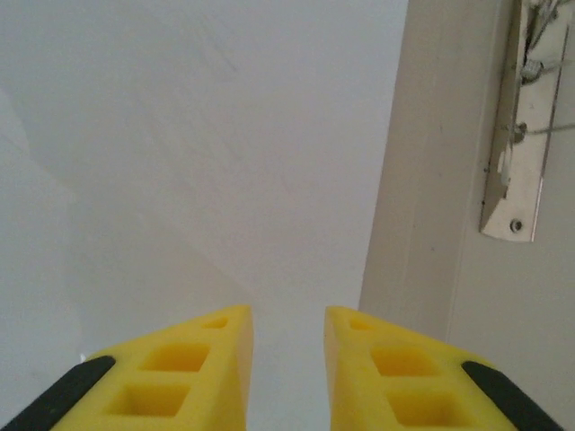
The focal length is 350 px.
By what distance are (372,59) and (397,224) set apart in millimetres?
63

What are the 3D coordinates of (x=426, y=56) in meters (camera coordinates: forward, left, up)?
(0.135, -0.054, 0.061)

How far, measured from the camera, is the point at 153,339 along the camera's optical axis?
2.80 inches

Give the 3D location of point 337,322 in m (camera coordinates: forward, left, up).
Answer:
(0.080, -0.012, -0.025)

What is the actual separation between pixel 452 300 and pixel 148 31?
0.492 ft

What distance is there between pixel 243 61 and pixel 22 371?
12.1 cm

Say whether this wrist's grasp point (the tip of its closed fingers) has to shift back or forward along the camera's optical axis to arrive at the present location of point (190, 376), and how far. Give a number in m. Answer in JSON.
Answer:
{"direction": "back", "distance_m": 0.036}

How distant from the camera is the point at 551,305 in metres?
0.158

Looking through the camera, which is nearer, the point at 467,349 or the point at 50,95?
the point at 50,95

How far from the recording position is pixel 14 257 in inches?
4.15

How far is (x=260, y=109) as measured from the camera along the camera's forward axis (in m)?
0.121

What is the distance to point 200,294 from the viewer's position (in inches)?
4.70

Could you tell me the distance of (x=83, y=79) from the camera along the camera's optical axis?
107 millimetres

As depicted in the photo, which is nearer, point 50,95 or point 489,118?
point 50,95

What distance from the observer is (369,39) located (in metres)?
0.129

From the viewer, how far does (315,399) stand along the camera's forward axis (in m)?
0.132

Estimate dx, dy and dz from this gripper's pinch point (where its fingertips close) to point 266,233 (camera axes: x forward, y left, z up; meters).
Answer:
(0.029, 0.008, 0.023)

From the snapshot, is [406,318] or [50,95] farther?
[406,318]

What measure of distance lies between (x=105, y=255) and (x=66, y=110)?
1.82 inches

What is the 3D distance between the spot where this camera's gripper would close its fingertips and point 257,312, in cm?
3.2

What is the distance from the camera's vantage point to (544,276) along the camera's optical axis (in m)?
0.156

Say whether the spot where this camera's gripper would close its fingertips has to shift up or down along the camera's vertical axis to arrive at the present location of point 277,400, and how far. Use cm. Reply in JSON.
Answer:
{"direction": "down", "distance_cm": 3.9}

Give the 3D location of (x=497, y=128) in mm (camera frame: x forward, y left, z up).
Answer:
(145, -88, 35)

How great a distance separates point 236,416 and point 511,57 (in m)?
0.166

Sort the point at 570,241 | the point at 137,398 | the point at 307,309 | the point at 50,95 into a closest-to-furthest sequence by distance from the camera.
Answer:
the point at 137,398 → the point at 50,95 → the point at 307,309 → the point at 570,241

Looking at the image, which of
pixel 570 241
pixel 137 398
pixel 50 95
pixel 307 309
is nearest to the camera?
pixel 137 398

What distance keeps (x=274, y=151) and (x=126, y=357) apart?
0.080m
